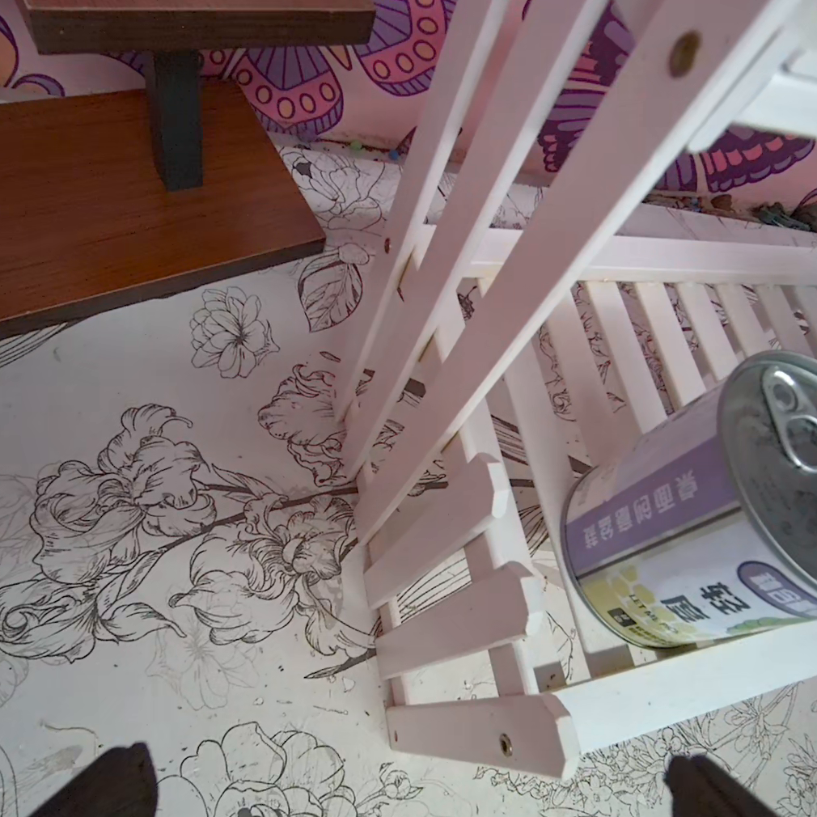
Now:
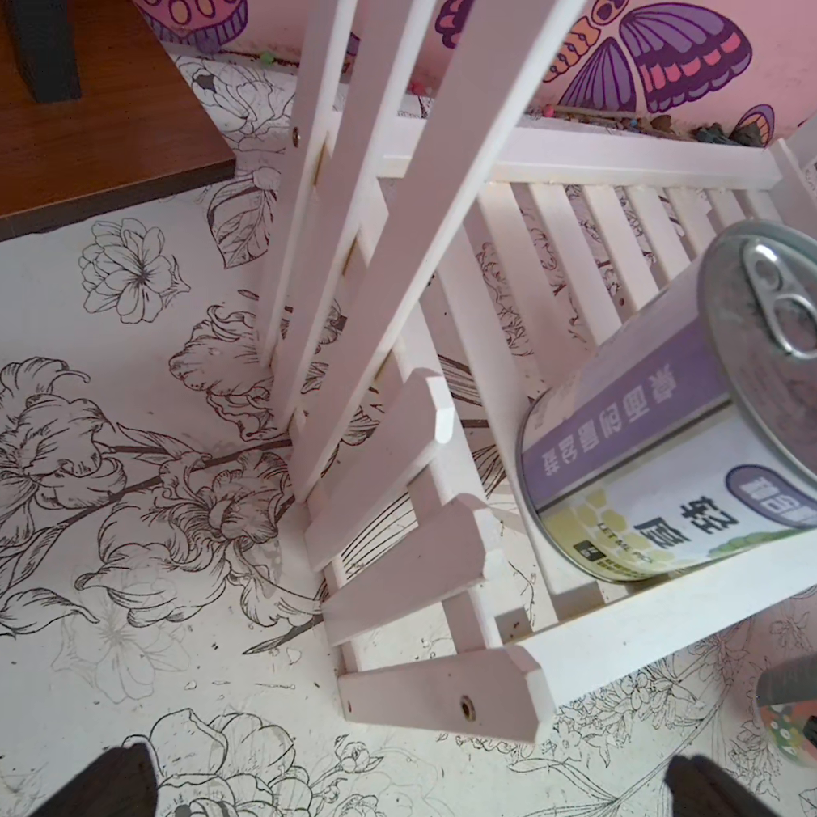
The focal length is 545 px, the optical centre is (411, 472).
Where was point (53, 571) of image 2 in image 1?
[152, 589]
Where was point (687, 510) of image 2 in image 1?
[706, 592]
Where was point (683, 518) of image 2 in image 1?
[702, 599]
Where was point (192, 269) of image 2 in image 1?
[282, 332]
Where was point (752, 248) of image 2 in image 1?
[771, 373]
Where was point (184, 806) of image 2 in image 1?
[246, 810]
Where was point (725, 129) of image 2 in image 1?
[787, 208]
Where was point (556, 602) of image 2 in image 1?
[590, 660]
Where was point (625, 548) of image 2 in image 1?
[653, 619]
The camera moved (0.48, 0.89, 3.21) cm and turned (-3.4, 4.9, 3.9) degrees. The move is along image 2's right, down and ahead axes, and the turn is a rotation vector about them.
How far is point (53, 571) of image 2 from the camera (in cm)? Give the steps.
In image 1: (152, 589)
Lens distortion: small
Corrected for the turn = (152, 589) rotated by (3.4, -4.9, -3.9) degrees = (104, 579)
Parallax in x = 104 - 53 = 51 px
Pixels from centre = 104 - 411 = -307 px
Depth = (focal length × move right - pixels from centre × move ahead) / parallax = (545 × 0.48 - (-307) × 3.21) / 51 = (261.6 - (-985.47)) / 51 = 1247.07 / 51 = 24.5 cm
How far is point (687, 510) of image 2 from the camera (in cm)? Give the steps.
In image 1: (706, 592)
Lens distortion: small
Corrected for the turn = (706, 592) rotated by (3.4, -4.9, -3.9) degrees = (652, 537)
Parallax in x = 652 - 687 = -35 px
Pixels from centre = 652 - 411 = 241 px
Depth = (focal length × move right - pixels from centre × move ahead) / parallax = (545 × 0.48 - 241 × 3.21) / (-35) = (261.6 - 773.61) / (-35) = -512.01 / (-35) = 14.6 cm
